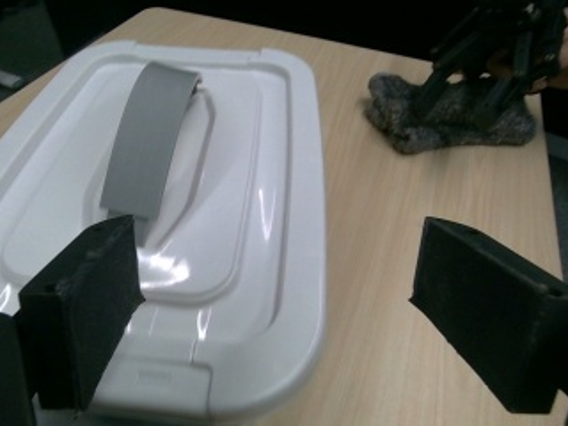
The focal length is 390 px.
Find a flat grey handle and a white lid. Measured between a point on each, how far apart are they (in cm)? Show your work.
Flat grey handle: pixel (149, 142), depth ≈ 16.4 cm
White lid: pixel (185, 242), depth ≈ 16.3 cm
Offset in the image plane ≈ 4.5 cm
Depth offset = 16.4 - 16.3 = 0.1 cm
Total distance = sqrt(offset in the image plane^2 + depth offset^2) = sqrt(4.5^2 + 0.1^2) = 4.5 cm
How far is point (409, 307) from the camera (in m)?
0.29
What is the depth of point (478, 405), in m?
0.24
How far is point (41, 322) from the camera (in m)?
0.06
